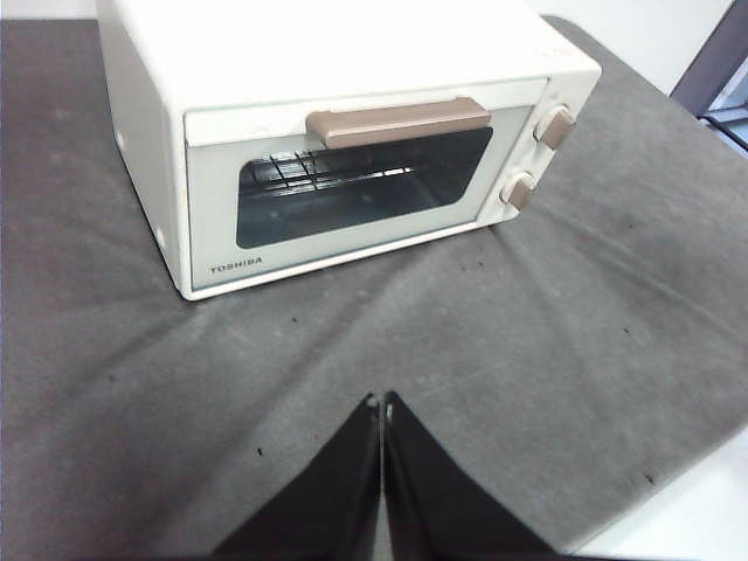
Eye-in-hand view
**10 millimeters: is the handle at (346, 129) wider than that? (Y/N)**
Y

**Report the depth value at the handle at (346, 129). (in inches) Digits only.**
13.1

